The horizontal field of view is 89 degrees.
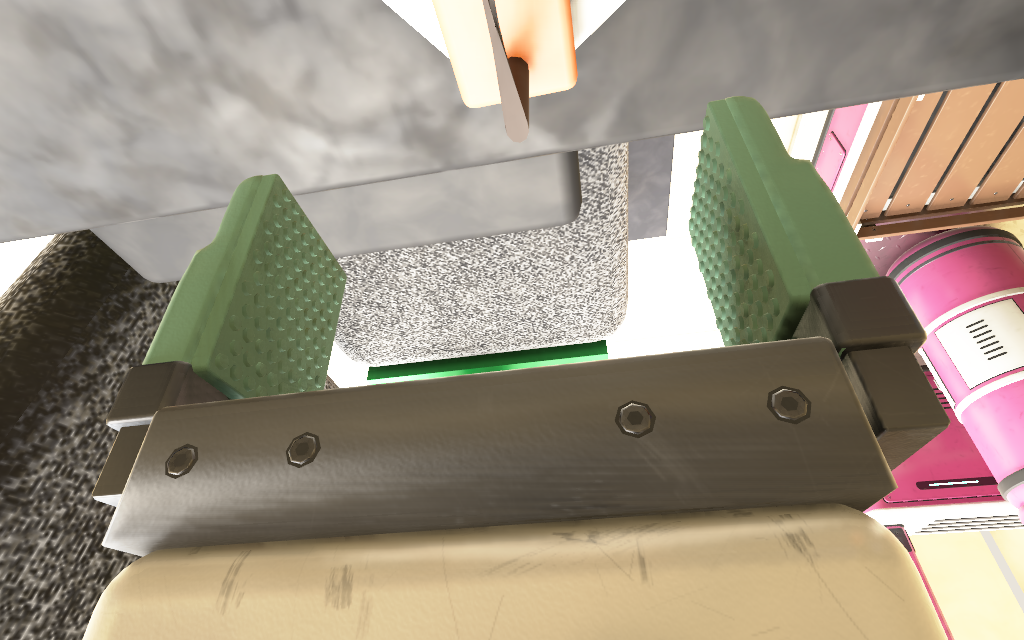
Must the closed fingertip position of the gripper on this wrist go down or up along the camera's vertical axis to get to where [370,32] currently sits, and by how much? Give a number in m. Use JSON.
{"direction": "up", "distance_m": 0.098}

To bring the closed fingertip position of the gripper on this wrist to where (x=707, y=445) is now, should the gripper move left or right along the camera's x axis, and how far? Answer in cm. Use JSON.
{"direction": "right", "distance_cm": 2.6}

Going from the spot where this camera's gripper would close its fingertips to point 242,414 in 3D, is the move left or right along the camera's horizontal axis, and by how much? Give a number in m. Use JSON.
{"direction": "left", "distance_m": 0.035}

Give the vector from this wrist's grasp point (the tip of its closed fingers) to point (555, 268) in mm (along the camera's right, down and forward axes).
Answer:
(65, -44, 607)

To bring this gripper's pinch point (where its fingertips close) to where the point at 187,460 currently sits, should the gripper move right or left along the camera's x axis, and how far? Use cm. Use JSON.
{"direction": "left", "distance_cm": 4.0}

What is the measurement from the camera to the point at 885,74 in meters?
0.248

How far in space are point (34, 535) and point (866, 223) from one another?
1.210m

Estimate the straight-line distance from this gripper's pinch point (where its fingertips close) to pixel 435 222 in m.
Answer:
0.231

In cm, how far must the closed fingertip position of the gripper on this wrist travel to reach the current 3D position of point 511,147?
16.1

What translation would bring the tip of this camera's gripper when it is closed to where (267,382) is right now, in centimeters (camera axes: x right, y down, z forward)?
(-4.6, 4.2, -2.2)

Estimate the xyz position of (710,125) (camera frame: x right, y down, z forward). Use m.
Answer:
(0.041, -0.040, 0.106)

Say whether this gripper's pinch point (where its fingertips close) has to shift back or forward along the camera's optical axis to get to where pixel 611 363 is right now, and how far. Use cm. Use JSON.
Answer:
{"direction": "back", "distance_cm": 6.0}

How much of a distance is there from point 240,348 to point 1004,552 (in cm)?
448.9

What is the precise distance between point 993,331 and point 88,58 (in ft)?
3.913

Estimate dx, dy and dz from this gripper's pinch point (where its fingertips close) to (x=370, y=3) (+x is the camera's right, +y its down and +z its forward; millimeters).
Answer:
(-56, -105, 91)

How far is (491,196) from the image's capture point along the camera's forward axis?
1.095 ft

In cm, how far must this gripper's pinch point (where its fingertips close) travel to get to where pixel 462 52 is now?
10.7

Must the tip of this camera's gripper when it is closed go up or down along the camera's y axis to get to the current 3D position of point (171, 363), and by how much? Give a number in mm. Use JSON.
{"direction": "down", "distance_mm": 36}

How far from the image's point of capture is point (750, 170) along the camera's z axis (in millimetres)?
93

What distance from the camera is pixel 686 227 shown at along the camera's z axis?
1.326 meters
